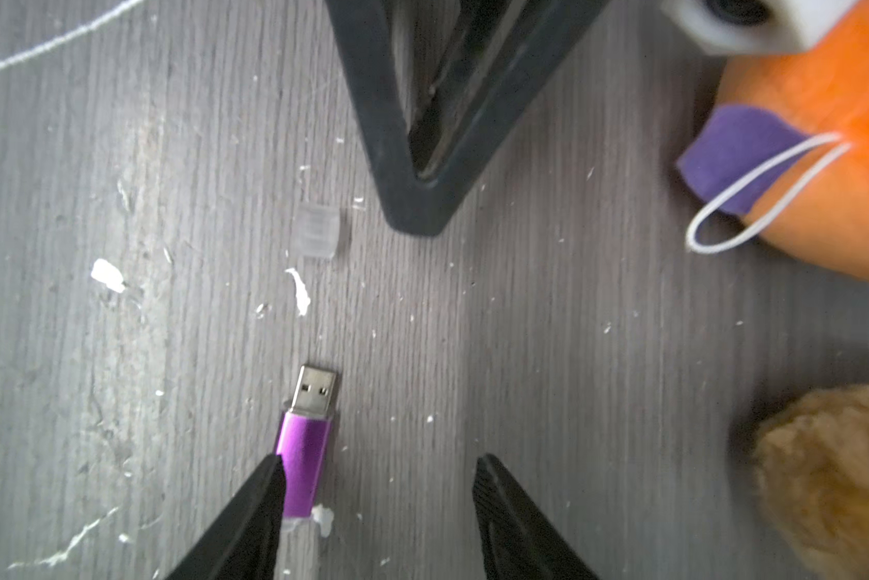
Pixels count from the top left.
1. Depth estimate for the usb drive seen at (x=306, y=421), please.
That's 11.4 cm.
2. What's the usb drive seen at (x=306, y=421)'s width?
Close to 1.6 cm.
